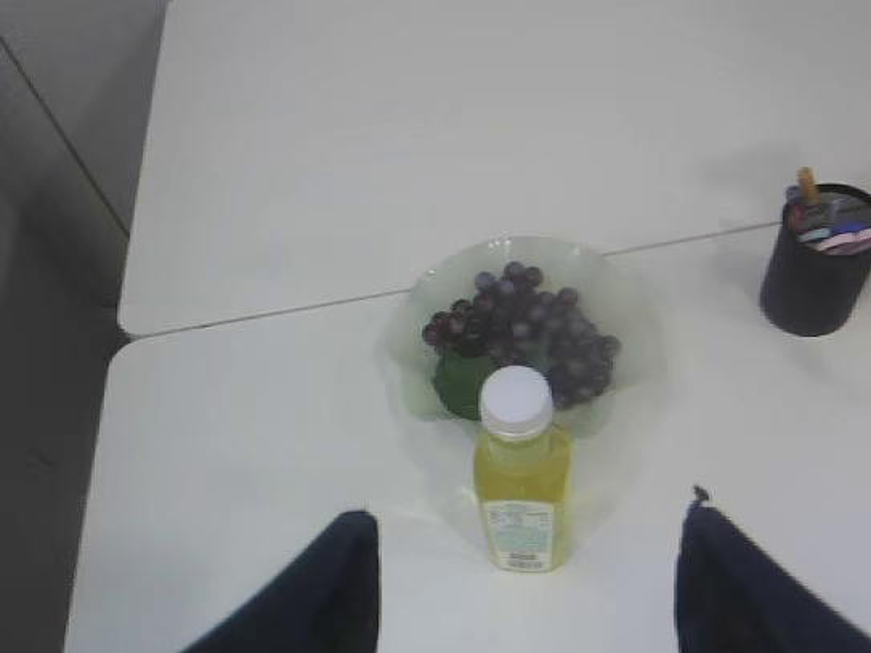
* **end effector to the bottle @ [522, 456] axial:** 12 inches
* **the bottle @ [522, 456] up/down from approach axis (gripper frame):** down by 6 inches
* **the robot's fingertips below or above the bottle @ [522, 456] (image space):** below
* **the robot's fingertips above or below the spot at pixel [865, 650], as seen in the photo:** above
